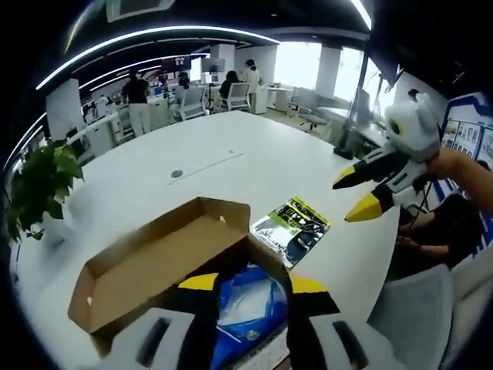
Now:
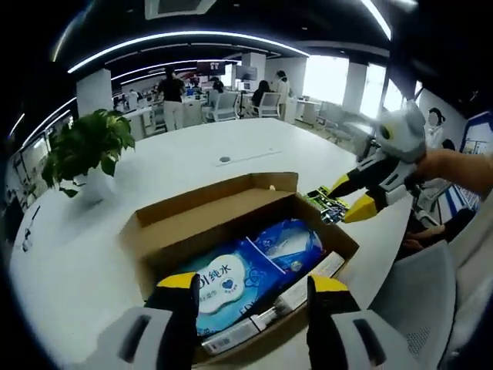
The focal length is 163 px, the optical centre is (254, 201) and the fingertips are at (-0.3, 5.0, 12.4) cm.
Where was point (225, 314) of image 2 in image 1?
out of view
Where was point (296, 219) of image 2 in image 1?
[255, 265]
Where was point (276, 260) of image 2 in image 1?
[228, 329]
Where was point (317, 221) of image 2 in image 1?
[278, 271]
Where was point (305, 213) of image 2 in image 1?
[263, 260]
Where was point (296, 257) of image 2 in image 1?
[251, 325]
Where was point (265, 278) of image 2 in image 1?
[218, 348]
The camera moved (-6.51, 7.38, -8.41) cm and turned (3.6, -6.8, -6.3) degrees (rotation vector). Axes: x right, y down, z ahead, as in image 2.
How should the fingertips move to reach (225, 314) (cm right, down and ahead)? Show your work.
Same point in image 1: out of view, so can't triangulate
Depth ~ 17.6 cm
Right of the camera ~ -3.8 cm
Down from the camera ~ 15.1 cm
Offset = (right, down, depth) - fingertips = (-3.8, 15.1, 17.6) - (-0.3, 5.0, 12.4) = (-3.5, 10.1, 5.2) cm
Between the fingers? no
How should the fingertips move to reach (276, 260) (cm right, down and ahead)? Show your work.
Same point in image 1: (228, 329)
Lens distortion: too large to triangulate
Depth ~ 23.2 cm
Right of the camera ~ 3.3 cm
Down from the camera ~ 8.9 cm
Offset = (right, down, depth) - fingertips = (3.3, 8.9, 23.2) - (-0.3, 5.0, 12.4) = (3.6, 3.9, 10.8) cm
Between the fingers? no
